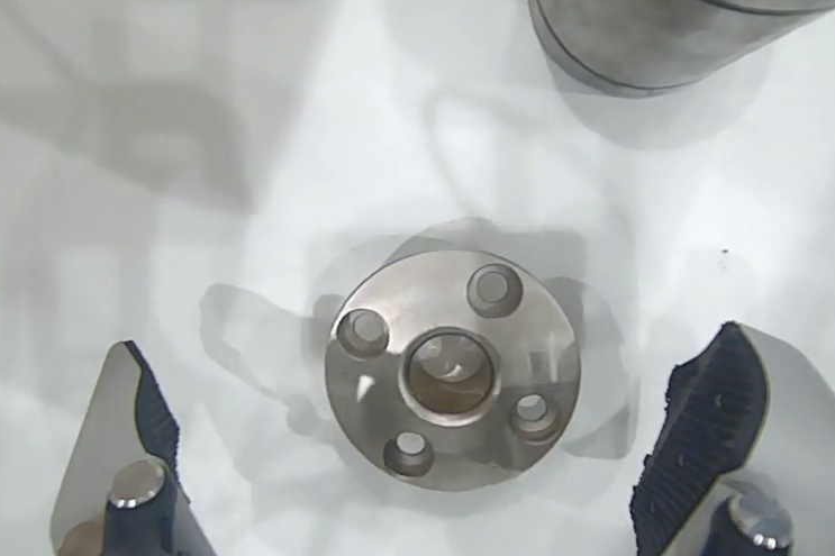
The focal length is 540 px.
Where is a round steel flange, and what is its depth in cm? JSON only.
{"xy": [451, 363], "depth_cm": 11.5}
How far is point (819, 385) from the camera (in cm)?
8.1
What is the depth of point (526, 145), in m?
0.13
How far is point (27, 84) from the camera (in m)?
0.14
